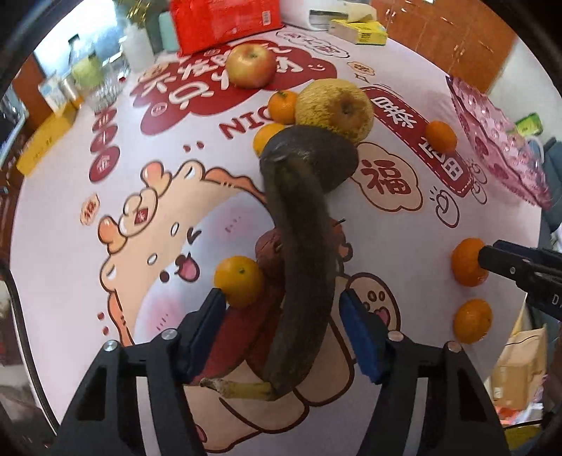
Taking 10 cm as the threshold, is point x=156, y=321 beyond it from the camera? yes
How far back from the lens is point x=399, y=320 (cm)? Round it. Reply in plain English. The z-distance from the camera to point x=399, y=320 is 14 cm.
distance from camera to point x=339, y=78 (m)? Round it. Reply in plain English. From the lens, point x=339, y=78 is about 0.26 m away.
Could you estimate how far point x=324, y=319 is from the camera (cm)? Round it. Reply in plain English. From the viewpoint of this photo, point x=324, y=319 is 11 cm away.
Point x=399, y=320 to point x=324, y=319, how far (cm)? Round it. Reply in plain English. Straight-line distance, point x=399, y=320 to point x=324, y=319: 8 cm.
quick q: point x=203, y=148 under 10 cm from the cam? no
